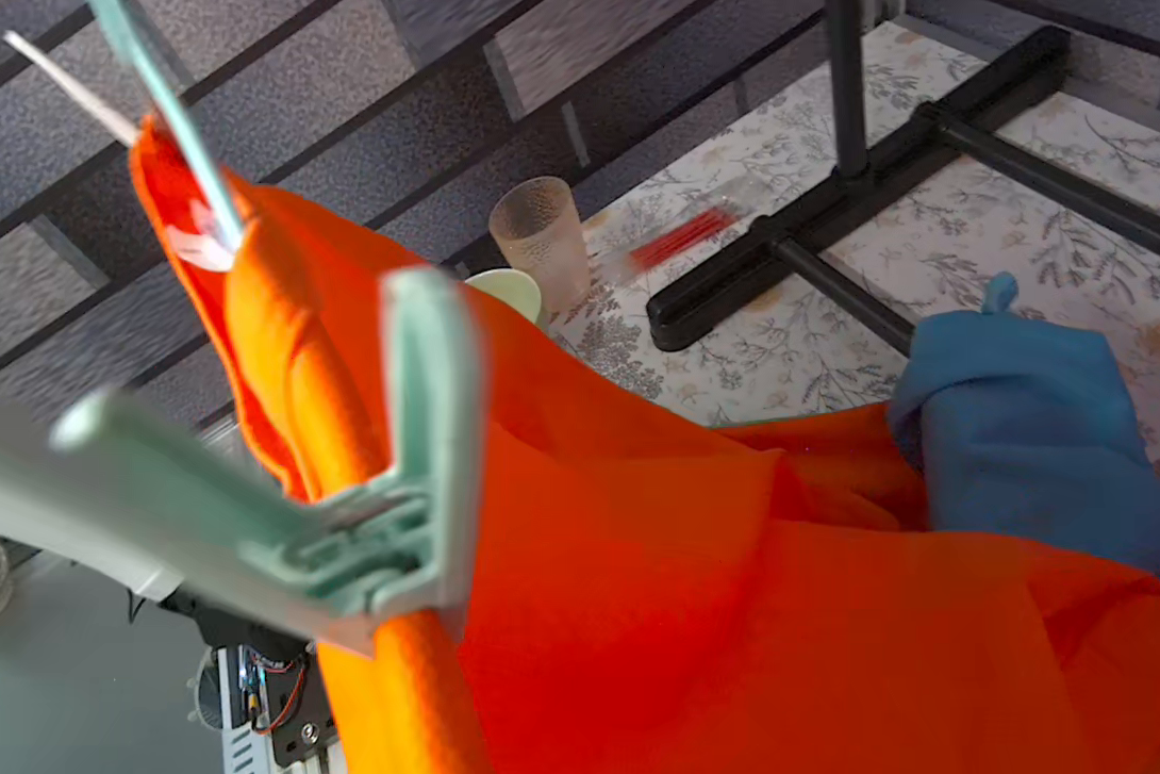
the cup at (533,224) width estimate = 6.8 cm
